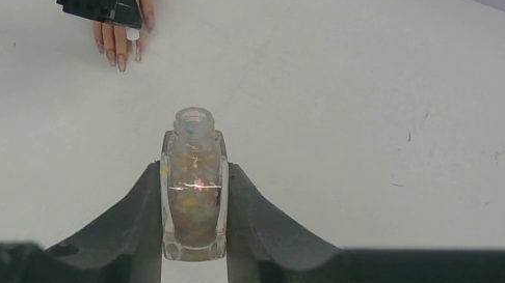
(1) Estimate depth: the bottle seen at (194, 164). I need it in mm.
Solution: Approximately 121 mm.
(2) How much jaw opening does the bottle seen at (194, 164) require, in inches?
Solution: Approximately 0.8 in.
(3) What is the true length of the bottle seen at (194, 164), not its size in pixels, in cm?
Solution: Approximately 4.8 cm.
